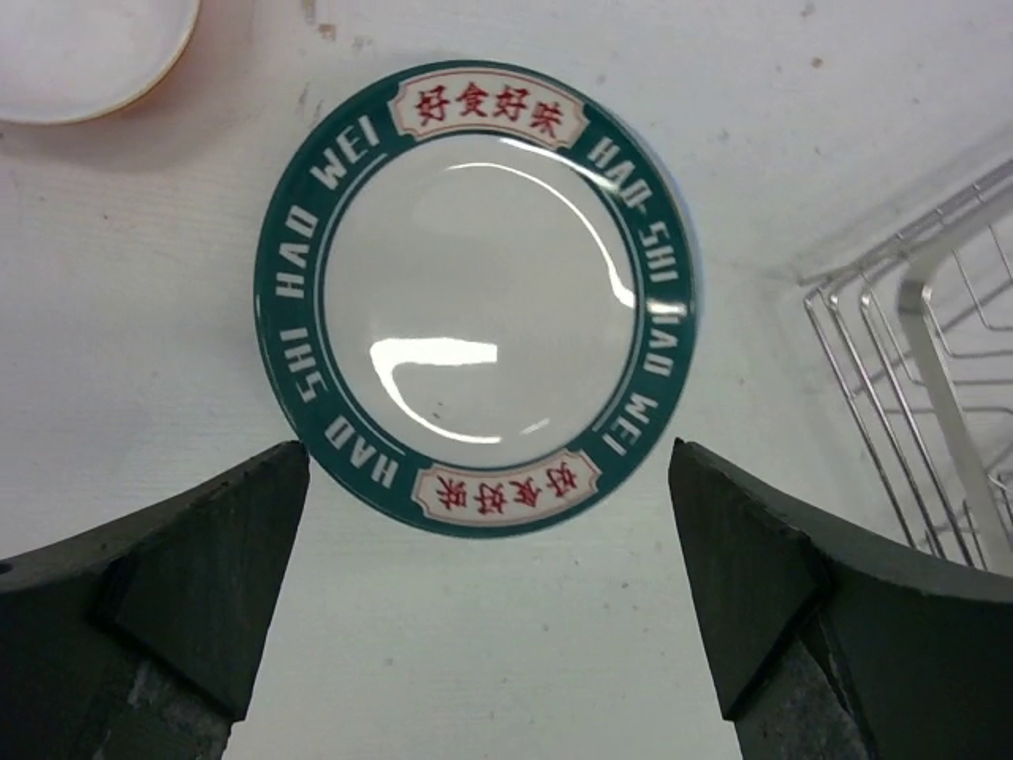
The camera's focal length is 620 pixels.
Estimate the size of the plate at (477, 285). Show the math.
Actual size ≈ 19.5 cm
Edges: (477, 62), (477, 535)
Size in the image = 535 - 62 = 473 px
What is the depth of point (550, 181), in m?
0.28
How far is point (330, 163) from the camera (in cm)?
23.4
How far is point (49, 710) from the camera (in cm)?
6.9
